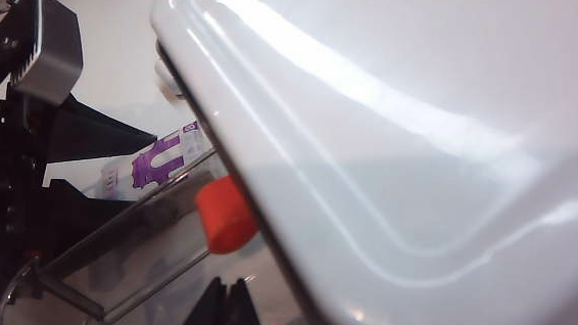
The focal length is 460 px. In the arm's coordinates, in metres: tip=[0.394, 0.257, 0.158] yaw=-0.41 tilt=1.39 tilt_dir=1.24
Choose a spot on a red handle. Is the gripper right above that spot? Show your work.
Red handle: pixel (224, 214)
Where the gripper would land: below the image
Error right in the image ≈ 0.002 m
Error up in the image ≈ 0.013 m
Image right, in the arm's axes = (cos(yaw), sin(yaw)) = (cos(-0.41), sin(-0.41)) = (0.917, -0.399)
Image up, in the arm's axes = (-sin(yaw), cos(yaw)) = (0.399, 0.917)
Move = error right * image right + error up * image up = 0.002 * (0.917, -0.399) + 0.013 * (0.399, 0.917) = (0.007, 0.011) m
Goal = tip + move = (0.394, 0.257) + (0.007, 0.011) = (0.401, 0.268) m
Length of the move = sqrt(0.007^2 + 0.011^2) = 0.013 m
Lined up (within 0.02 m)? 0.013 < 0.02, so yes
